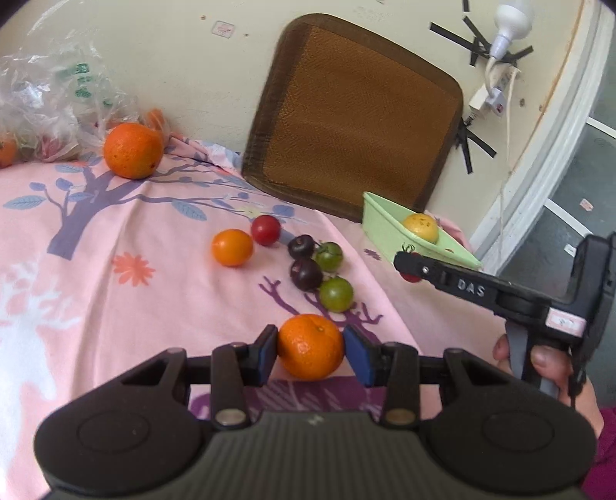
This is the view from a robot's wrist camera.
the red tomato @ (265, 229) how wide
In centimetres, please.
I'd estimate 2.8 centimetres.
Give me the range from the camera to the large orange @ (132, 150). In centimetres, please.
Close to 23.5 centimetres.
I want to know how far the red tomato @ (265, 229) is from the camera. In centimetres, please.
Looks like 25.5 centimetres.
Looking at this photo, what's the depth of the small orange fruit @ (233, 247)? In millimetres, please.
Depth: 205 millimetres.
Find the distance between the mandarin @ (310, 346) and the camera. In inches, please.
It's roughly 5.3 inches from the lens.
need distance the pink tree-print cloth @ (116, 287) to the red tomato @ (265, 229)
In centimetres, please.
Looks like 14.1 centimetres.
